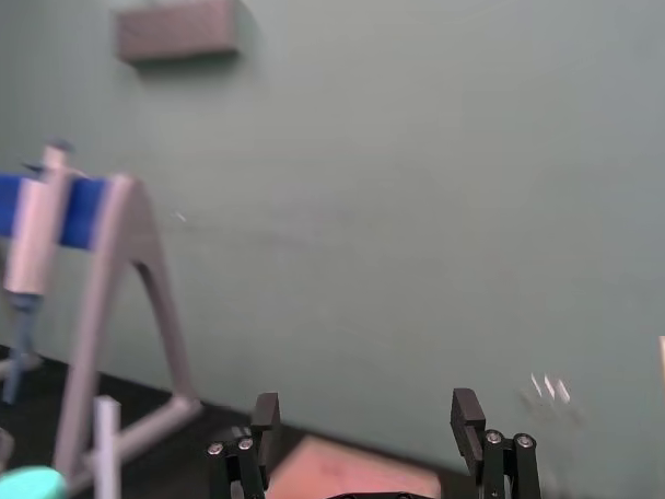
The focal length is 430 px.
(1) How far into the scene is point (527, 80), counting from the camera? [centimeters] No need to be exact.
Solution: 57 cm.
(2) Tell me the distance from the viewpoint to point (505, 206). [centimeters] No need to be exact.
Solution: 61 cm.
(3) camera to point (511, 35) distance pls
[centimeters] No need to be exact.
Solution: 58 cm.
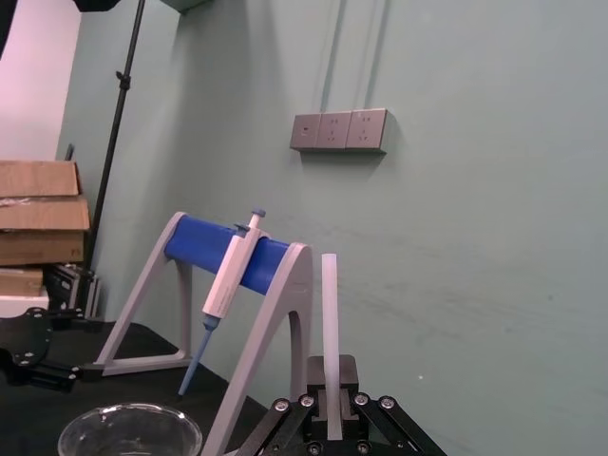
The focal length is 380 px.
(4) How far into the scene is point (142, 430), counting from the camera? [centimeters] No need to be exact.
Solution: 30 cm.
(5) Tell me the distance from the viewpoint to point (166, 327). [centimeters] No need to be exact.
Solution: 127 cm.
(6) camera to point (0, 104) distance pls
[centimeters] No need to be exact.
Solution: 208 cm.
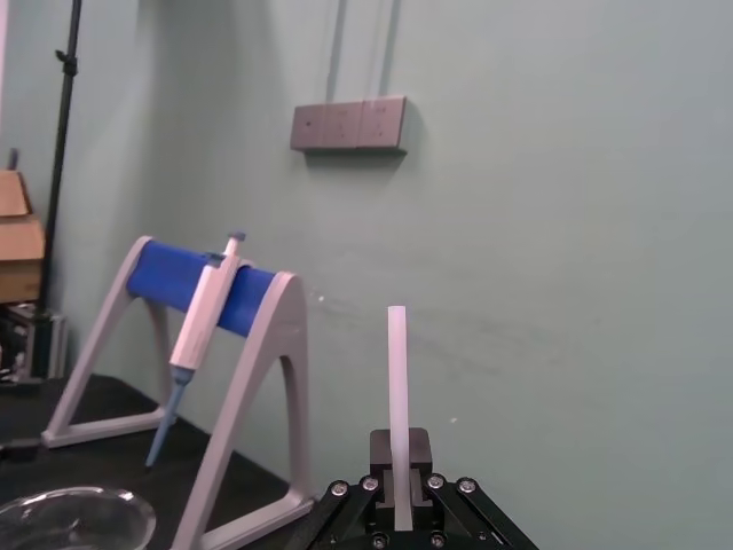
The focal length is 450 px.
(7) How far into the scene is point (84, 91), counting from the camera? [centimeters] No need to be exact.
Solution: 153 cm.
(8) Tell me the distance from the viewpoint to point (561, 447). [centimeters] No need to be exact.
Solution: 62 cm.
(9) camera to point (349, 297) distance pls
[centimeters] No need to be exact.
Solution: 85 cm.
